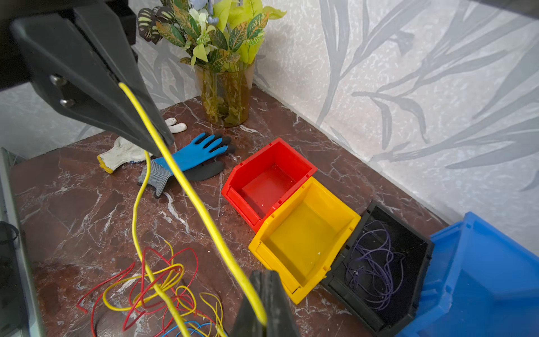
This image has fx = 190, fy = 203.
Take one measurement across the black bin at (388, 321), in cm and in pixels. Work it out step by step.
True span ≈ 18.3 cm
Edges: (354, 314), (414, 229)
Span in pixels = √((414 − 354)² + (314 − 229)²) = 104 px
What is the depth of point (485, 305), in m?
0.363
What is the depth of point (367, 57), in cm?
46.7
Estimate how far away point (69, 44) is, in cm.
9.9
